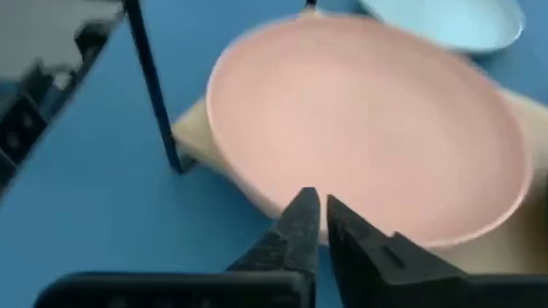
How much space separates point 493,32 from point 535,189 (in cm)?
23.9

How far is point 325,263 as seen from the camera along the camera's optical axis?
0.758 feet

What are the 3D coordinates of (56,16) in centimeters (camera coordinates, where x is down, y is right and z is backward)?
(-67.4, -106.6, -171.4)

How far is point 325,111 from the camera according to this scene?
0.245 meters

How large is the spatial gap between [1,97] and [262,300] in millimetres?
267

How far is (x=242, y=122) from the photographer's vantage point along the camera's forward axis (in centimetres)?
21.5

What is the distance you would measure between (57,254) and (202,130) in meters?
0.118

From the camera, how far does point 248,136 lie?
0.212 meters

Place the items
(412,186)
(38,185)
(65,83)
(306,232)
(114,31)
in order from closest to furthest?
(306,232), (412,186), (38,185), (65,83), (114,31)

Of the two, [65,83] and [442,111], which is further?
[65,83]

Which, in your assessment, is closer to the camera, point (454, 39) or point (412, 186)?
point (412, 186)

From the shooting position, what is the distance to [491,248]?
0.202m

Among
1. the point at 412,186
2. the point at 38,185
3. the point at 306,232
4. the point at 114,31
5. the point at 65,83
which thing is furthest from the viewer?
the point at 114,31

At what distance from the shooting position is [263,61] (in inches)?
9.54

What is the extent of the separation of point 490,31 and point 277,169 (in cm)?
34.0

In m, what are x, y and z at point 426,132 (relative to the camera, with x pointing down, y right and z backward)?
(-0.015, 0.105, -0.238)

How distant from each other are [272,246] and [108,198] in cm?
21.2

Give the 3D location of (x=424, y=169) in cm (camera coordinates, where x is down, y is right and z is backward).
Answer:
(1.0, 9.6, -22.1)

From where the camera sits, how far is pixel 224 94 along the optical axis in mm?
214

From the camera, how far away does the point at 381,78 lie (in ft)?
0.861

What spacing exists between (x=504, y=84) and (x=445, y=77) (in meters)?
0.151

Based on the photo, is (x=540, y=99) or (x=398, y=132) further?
(x=540, y=99)

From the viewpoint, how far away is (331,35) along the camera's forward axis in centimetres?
26.6
